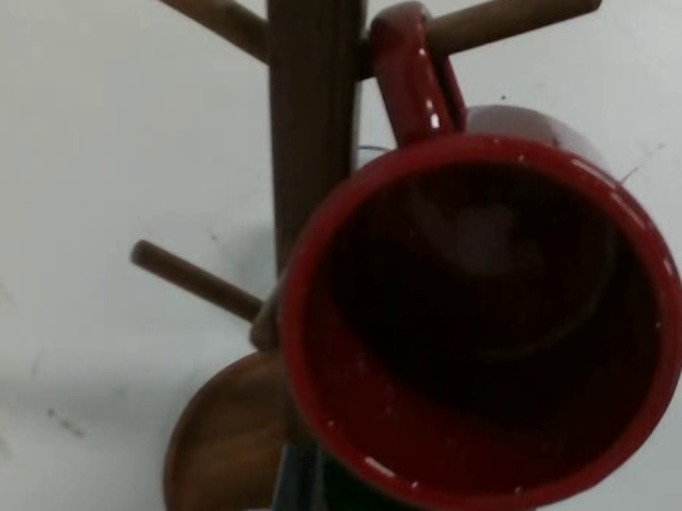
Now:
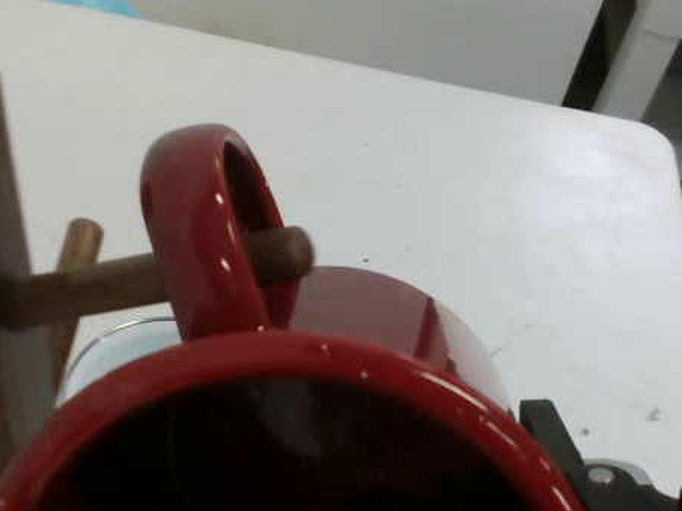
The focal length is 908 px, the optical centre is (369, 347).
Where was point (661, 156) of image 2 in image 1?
out of view
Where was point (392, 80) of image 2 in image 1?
out of view
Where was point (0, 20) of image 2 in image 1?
out of view
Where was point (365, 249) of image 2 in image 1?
[500, 88]
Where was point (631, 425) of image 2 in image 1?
out of view
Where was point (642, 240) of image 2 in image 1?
out of view
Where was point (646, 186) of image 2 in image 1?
out of view
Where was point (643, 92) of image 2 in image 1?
out of view
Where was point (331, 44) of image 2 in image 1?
out of view
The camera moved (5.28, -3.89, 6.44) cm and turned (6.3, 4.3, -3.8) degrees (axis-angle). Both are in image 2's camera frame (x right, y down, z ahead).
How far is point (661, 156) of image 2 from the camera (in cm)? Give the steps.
Same point in image 1: out of view, so can't triangulate
Depth by eye ≈ 68.9 cm
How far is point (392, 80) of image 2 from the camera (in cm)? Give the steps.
Same point in image 1: out of view, so can't triangulate
Depth by eye ≈ 68.0 cm
